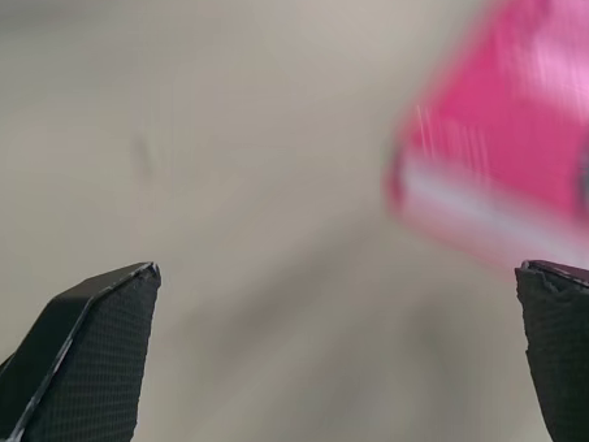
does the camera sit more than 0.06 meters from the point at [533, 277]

yes

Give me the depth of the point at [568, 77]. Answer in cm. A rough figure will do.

21

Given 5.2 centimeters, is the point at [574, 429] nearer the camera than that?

no

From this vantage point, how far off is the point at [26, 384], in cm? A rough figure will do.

6

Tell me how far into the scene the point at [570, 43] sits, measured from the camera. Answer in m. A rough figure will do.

0.23

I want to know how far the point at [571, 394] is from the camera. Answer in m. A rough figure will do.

0.08

